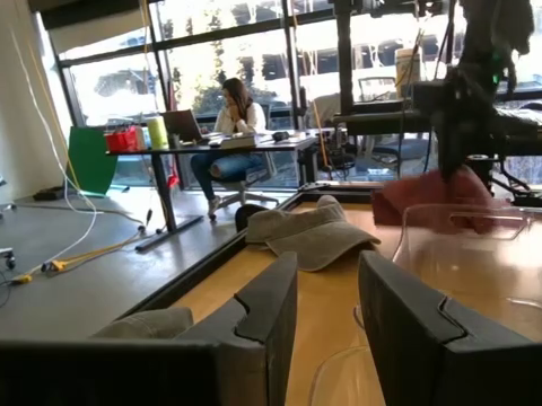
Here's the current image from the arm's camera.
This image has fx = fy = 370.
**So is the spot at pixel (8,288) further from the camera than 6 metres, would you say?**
no

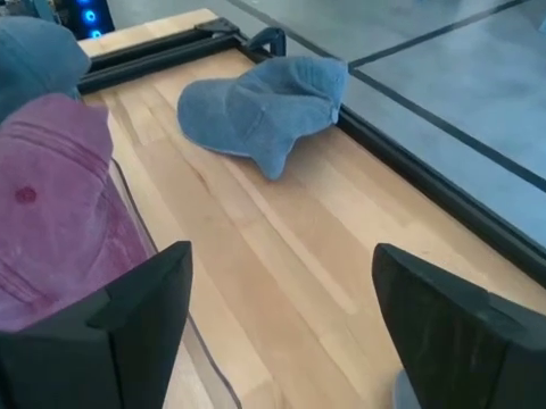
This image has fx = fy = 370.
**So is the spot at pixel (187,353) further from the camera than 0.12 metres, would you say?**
yes

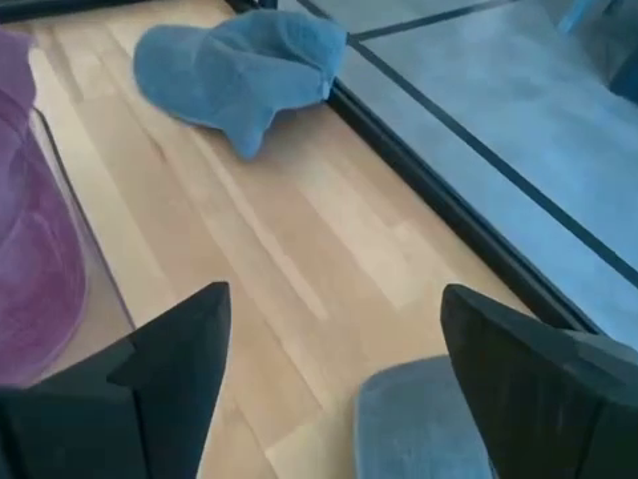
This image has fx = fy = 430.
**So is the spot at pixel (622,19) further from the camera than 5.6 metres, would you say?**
no

